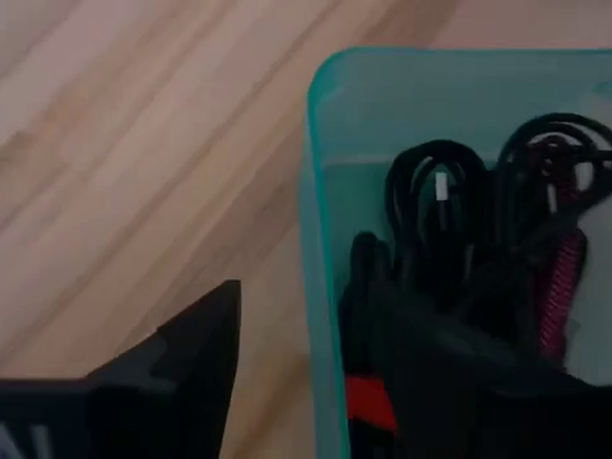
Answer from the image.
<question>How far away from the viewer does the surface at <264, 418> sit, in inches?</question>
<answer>Close to 6.2 inches.</answer>
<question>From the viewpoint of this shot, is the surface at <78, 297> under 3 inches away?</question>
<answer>No</answer>
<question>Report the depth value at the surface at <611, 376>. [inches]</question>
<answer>7.4 inches from the camera.</answer>
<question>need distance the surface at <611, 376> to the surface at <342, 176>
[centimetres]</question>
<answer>Around 14.5 centimetres, point to point.</answer>
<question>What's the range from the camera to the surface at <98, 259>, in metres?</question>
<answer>It's 0.161 metres away.</answer>
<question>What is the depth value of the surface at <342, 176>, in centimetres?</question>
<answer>Around 18.6 centimetres.</answer>
